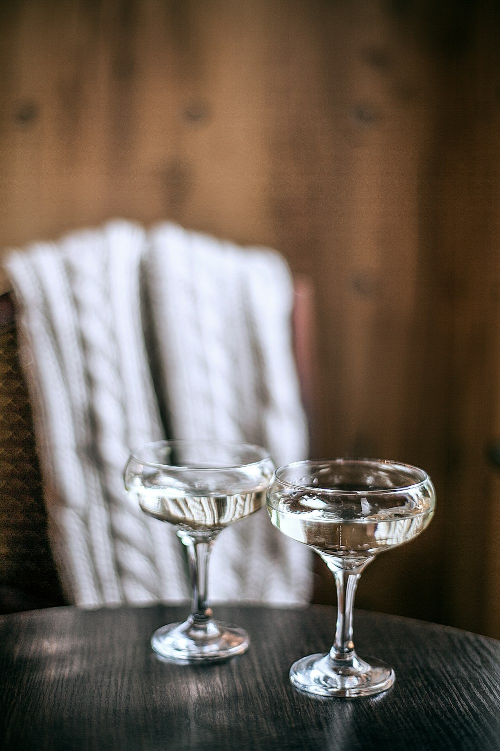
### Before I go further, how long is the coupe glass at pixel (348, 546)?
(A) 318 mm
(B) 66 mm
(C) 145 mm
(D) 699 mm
(C) 145 mm

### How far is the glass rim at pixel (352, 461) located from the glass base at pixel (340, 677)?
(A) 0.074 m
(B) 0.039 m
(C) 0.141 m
(C) 0.141 m

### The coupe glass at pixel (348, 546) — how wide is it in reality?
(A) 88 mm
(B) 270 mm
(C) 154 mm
(A) 88 mm

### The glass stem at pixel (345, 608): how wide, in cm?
1.0 cm

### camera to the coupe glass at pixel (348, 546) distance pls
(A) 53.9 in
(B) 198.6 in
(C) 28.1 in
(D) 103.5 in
(C) 28.1 in

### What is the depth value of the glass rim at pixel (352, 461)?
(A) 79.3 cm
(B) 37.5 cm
(A) 79.3 cm

